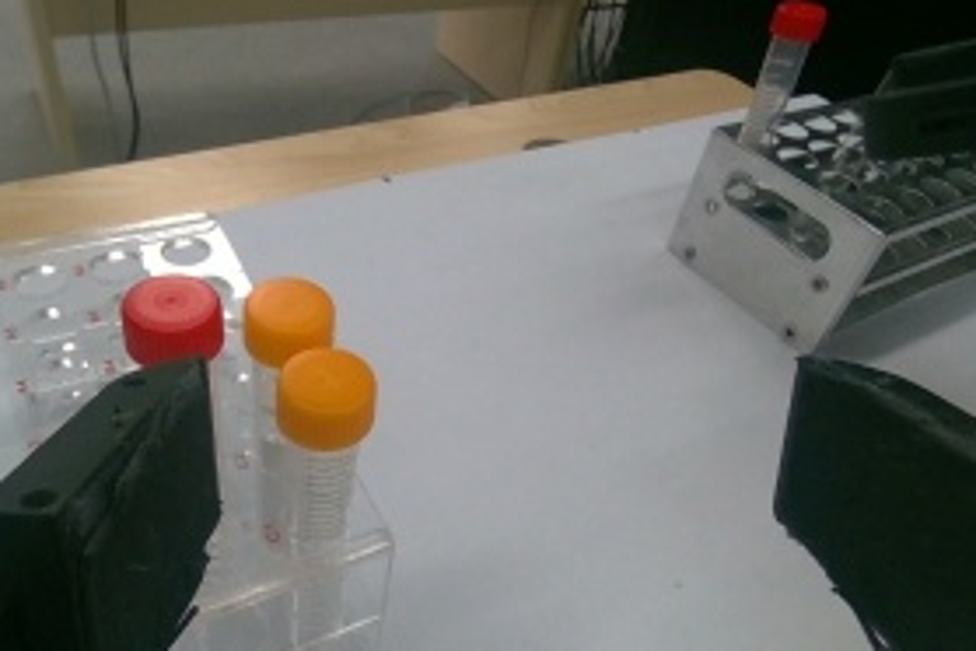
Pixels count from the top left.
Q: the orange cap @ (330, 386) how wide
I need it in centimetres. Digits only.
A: 2.0
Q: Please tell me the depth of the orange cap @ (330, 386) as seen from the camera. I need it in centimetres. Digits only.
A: 15.6
